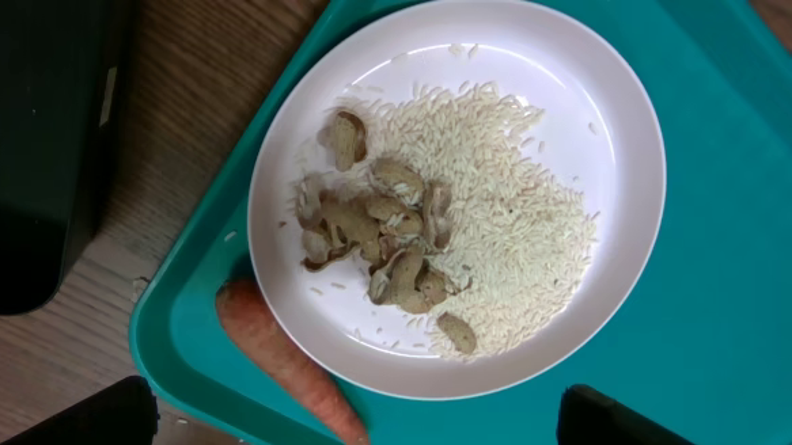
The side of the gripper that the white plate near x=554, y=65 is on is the right.
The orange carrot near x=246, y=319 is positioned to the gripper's left.
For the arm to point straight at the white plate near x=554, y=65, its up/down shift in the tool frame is 59 mm up.
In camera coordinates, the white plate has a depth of 186 mm.
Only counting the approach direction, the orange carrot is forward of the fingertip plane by 93 mm.
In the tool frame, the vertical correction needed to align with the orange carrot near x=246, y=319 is 45 mm down.
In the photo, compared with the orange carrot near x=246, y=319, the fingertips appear lower.
